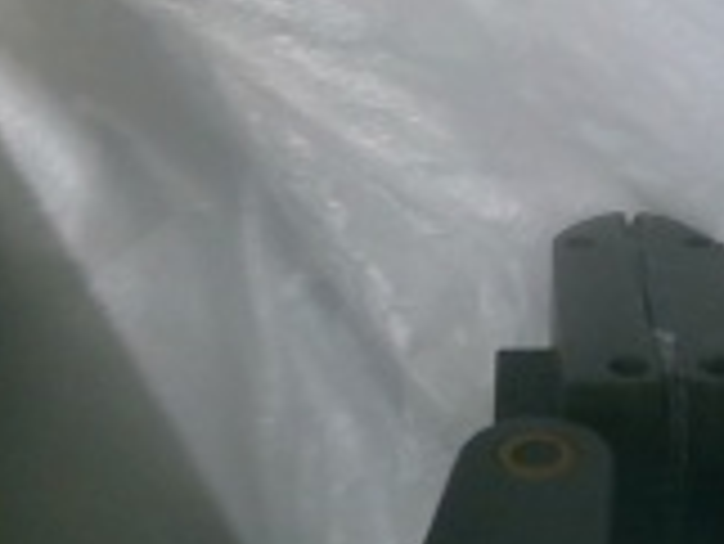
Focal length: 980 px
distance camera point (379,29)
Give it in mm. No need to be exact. roughly 154 millimetres
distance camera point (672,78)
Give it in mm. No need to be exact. roughly 141 millimetres
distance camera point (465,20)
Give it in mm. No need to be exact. roughly 151 millimetres
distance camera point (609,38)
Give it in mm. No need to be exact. roughly 144 millimetres
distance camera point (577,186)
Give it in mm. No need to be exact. roughly 145 millimetres
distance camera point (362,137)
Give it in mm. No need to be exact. roughly 152 millimetres
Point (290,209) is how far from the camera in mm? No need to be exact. roughly 152 millimetres
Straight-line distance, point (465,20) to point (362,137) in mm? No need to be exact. roughly 24 millimetres
